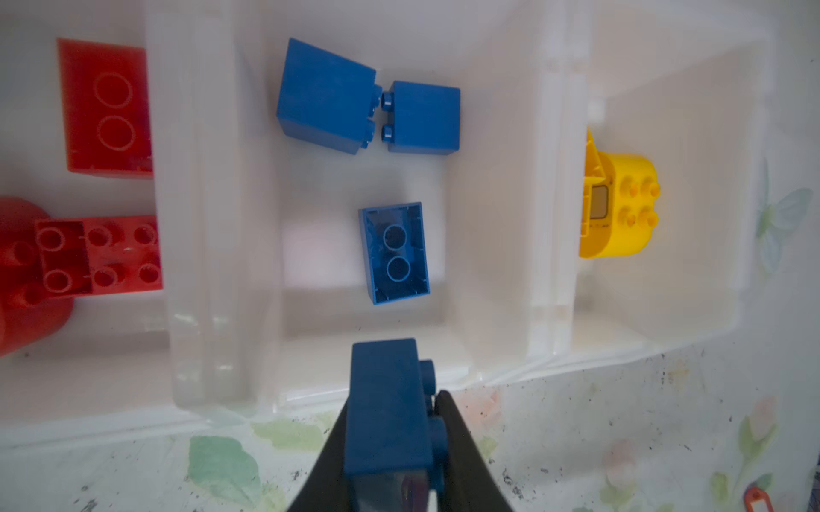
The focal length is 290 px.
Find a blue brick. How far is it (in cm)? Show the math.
Pixel: (423, 107)
Opposite edges: (387, 116), (459, 120)
Apparent size = √((459 - 387)² + (120 - 116)²) = 72 px
Physical size ≈ 4.0 cm
Distance from the camera = focal length · physical size / apparent size = 290 · 4.0 / 72 = 16.1 cm
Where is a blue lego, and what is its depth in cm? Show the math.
Pixel: (391, 226)
Opposite edges: (389, 206), (400, 298)
Apparent size = √((400 - 389)² + (298 - 206)²) = 93 px
Physical size ≈ 4.7 cm
Distance from the camera = focal length · physical size / apparent size = 290 · 4.7 / 93 = 14.7 cm
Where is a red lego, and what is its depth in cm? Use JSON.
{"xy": [103, 77], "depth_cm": 11.7}
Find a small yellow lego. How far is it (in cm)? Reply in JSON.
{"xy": [622, 189], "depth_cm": 16.4}
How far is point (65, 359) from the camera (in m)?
0.141
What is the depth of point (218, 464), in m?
0.165
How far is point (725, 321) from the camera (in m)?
0.149
